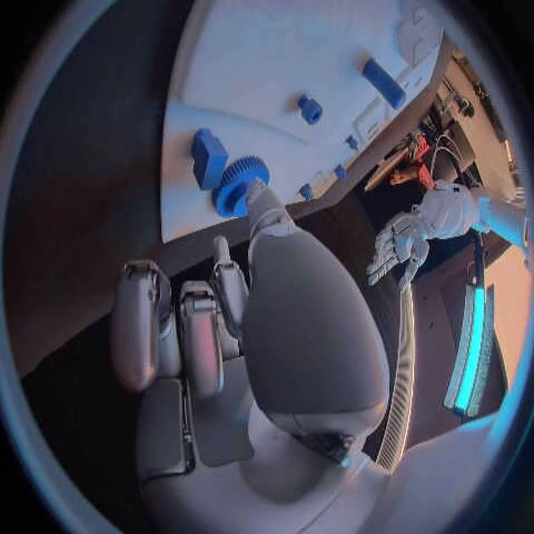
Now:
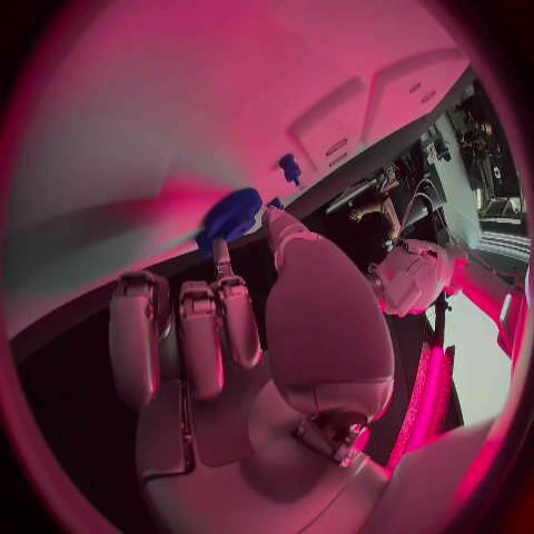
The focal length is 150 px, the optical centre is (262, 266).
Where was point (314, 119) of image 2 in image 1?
[362, 117]
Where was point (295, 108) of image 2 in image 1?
[356, 115]
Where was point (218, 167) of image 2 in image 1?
[328, 141]
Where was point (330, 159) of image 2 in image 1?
[369, 135]
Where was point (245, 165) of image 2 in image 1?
[335, 141]
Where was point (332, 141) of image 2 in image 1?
[370, 125]
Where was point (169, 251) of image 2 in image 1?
[285, 198]
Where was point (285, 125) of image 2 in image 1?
[352, 122]
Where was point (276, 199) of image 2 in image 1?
[340, 165]
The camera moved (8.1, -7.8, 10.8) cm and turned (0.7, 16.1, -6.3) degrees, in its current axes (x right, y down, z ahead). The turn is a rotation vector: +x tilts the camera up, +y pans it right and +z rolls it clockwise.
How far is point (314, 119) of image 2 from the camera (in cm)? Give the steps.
Match in image 1: (362, 117)
Lens distortion: too large to triangulate
Estimated depth ≈ 7.3 cm
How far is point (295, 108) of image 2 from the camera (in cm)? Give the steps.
Match in image 1: (356, 115)
Lens distortion: too large to triangulate
Estimated depth ≈ 6.4 cm
